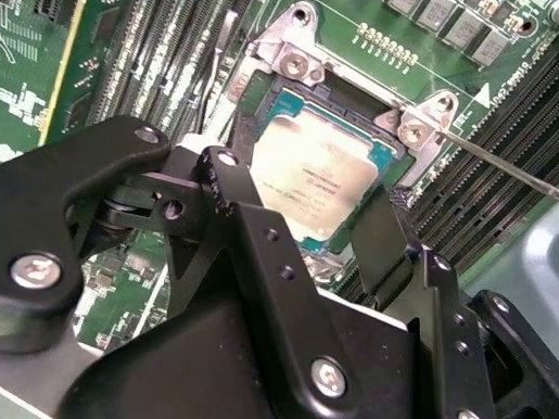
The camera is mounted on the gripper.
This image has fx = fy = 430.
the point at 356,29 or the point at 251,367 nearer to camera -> the point at 251,367
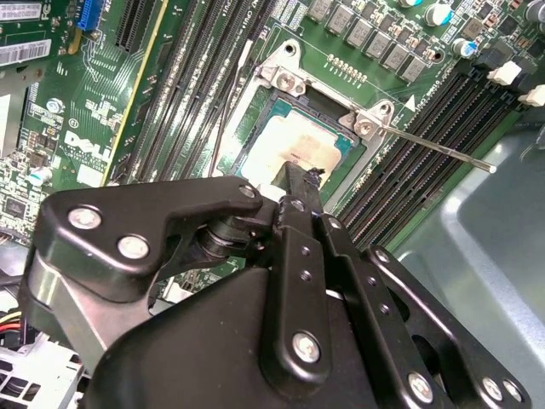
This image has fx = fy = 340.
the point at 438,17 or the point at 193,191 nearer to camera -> the point at 193,191
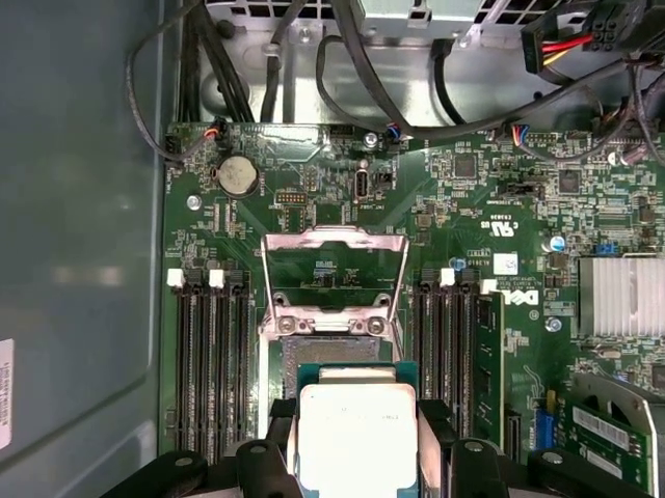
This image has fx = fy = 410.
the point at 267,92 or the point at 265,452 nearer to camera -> the point at 265,452
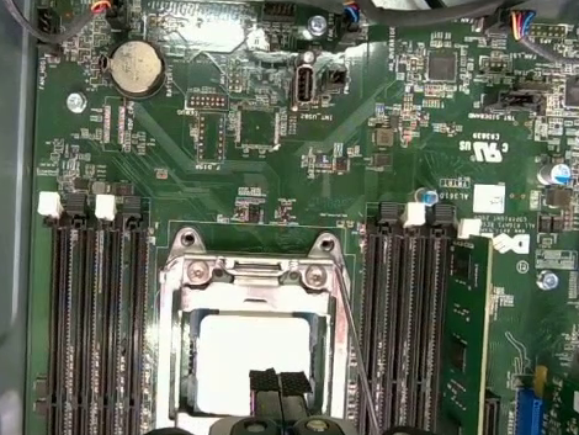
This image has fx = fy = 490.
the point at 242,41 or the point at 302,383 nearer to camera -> the point at 302,383
